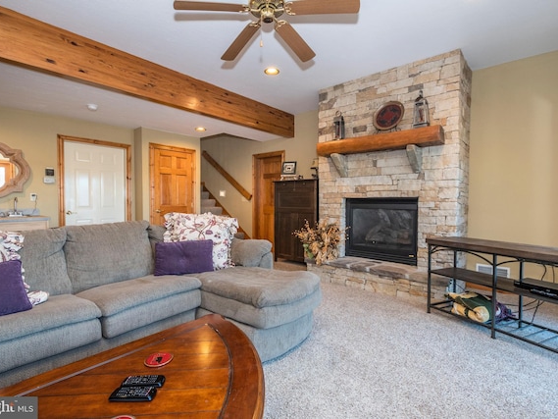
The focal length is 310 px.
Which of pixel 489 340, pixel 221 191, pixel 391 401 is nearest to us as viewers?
pixel 391 401

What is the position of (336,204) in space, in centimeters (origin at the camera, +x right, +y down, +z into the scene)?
(81, -7, 428)

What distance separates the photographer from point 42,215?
472cm

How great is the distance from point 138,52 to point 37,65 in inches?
36.0

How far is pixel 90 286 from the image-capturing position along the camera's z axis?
7.93ft

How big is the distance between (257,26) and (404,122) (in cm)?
224

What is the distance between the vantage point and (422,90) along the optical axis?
3.47m

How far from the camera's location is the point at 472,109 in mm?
3688

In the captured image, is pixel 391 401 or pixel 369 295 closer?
pixel 391 401

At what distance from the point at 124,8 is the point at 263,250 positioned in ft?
7.78

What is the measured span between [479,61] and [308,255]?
10.2ft

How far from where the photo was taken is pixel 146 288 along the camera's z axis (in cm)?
219

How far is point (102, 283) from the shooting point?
8.12 ft

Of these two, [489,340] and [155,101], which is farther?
[155,101]

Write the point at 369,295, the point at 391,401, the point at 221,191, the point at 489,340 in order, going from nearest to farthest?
1. the point at 391,401
2. the point at 489,340
3. the point at 369,295
4. the point at 221,191

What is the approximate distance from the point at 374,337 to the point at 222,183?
5.43m

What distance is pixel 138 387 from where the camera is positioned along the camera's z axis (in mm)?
1063

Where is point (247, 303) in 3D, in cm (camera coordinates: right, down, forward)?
(-21, 64, 208)

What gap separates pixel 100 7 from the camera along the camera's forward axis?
2.48 metres

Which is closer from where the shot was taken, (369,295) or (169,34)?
(169,34)

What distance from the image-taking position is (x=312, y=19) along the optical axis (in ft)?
8.71

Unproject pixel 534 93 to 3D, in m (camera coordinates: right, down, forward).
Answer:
(2.79, -1.26, 3.29)

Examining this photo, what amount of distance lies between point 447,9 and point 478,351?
272cm
